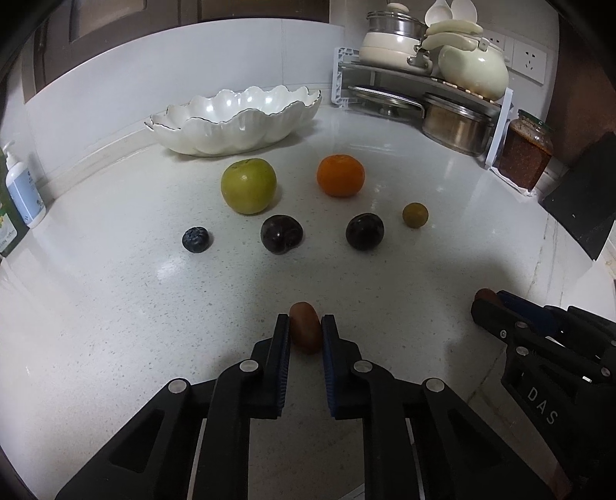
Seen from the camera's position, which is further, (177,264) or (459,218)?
(459,218)

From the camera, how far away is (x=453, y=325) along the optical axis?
0.425 feet

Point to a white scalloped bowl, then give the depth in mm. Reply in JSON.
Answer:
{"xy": [235, 131], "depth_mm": 235}

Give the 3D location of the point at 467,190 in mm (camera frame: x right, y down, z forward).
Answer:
(215, -94, 252)

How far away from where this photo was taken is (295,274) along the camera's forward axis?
0.16 m

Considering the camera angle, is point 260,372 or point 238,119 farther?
point 238,119

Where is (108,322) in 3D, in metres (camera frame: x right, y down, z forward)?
(-0.143, 0.045, 0.123)

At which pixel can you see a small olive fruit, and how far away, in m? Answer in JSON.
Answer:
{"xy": [415, 214], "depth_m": 0.182}

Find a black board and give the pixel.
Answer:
(581, 215)

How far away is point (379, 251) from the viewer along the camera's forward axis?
0.567 ft

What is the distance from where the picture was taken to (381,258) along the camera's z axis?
167mm

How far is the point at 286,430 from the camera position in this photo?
9.3 centimetres

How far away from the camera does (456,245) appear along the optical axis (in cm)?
18.0

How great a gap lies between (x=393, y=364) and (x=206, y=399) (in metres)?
0.10

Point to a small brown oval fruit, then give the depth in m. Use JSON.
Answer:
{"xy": [305, 335], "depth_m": 0.114}

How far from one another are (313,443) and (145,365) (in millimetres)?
105

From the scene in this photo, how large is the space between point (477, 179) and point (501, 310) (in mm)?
286

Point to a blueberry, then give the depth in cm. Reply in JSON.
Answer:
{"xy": [196, 239], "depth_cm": 16.3}

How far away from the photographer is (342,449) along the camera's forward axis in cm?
8.6

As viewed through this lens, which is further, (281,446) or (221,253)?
(221,253)

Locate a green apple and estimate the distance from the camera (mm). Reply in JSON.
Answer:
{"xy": [248, 185], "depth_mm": 172}

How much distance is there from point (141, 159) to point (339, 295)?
1.338ft

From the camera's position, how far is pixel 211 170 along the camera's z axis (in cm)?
26.1
